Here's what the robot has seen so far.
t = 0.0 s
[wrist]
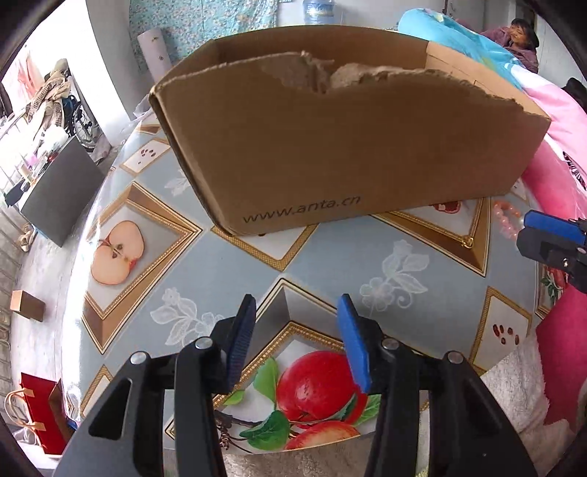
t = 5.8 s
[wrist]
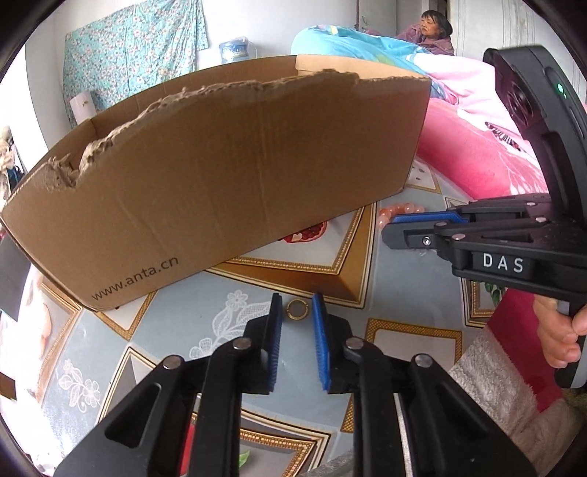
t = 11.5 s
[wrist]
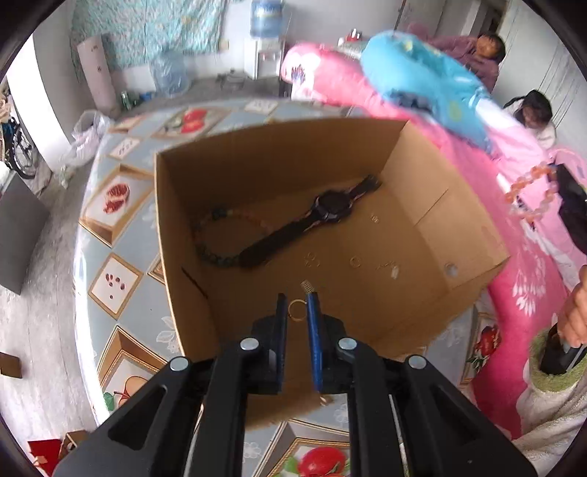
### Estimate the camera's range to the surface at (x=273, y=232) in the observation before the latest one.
roughly 16.0 centimetres

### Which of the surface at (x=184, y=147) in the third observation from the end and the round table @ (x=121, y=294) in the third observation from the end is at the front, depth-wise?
the surface at (x=184, y=147) in the third observation from the end

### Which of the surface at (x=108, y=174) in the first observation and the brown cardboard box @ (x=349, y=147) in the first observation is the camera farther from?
the surface at (x=108, y=174) in the first observation

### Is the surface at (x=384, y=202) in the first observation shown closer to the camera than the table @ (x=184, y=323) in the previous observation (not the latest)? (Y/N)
N

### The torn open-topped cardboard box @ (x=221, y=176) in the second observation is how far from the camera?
roughly 10.9 centimetres

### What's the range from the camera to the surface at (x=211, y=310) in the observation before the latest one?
roughly 13.6 centimetres

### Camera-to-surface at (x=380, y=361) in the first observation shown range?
roughly 7.0 centimetres

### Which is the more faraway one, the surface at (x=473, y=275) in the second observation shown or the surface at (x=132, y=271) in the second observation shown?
the surface at (x=132, y=271) in the second observation shown

